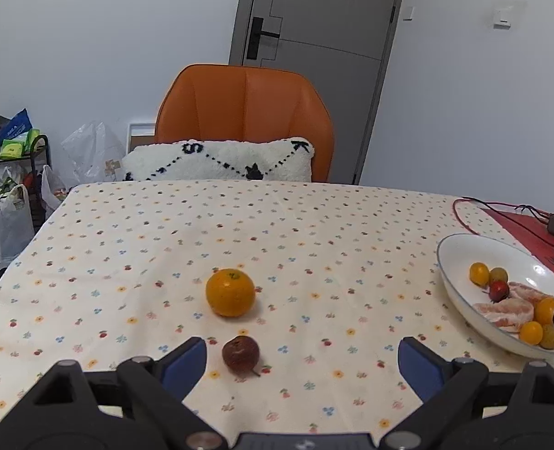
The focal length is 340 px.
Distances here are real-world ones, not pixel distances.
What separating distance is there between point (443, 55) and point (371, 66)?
54.2 centimetres

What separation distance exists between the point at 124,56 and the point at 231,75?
3.341ft

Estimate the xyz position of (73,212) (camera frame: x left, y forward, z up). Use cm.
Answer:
(26.0, 37.8, 2.2)

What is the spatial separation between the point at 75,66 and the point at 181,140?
1.236 meters

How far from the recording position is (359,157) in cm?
207.5

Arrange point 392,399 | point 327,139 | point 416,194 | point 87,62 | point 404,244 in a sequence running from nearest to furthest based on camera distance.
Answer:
point 392,399 < point 404,244 < point 416,194 < point 327,139 < point 87,62

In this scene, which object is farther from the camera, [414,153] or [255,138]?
[414,153]

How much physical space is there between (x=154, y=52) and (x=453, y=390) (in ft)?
6.108

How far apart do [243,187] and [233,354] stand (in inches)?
12.74

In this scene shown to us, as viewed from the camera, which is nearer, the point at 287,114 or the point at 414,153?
the point at 287,114

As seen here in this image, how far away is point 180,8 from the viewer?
1.434 metres

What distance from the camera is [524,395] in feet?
0.195

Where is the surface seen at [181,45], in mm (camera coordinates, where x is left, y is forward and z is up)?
(506, 1537, 935)

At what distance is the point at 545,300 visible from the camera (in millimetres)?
277

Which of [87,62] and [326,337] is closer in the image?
[326,337]

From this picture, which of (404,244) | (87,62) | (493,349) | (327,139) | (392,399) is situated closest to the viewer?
(392,399)

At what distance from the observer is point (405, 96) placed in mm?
1630

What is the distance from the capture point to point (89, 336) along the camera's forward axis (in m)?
0.220

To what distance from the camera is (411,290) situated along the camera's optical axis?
1.068 feet

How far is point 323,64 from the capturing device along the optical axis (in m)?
1.735

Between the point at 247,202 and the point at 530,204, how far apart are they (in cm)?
99.3

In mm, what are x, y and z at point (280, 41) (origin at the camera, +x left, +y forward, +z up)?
(1, 1625, 985)

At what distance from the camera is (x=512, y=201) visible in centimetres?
98.8
